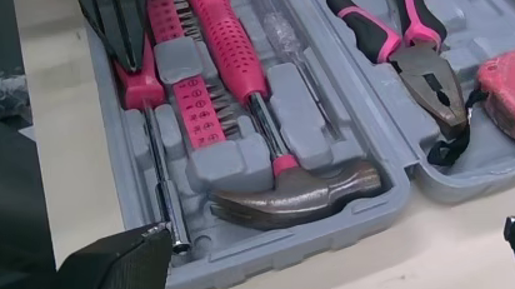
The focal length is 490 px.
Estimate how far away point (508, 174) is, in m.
0.215
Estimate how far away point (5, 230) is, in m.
0.371
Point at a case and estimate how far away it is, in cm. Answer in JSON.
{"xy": [495, 9], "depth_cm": 29.0}
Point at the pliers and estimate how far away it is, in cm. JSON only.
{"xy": [429, 78], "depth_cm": 25.4}
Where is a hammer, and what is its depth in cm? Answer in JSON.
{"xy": [304, 197], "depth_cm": 21.4}
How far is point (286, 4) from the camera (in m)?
0.290
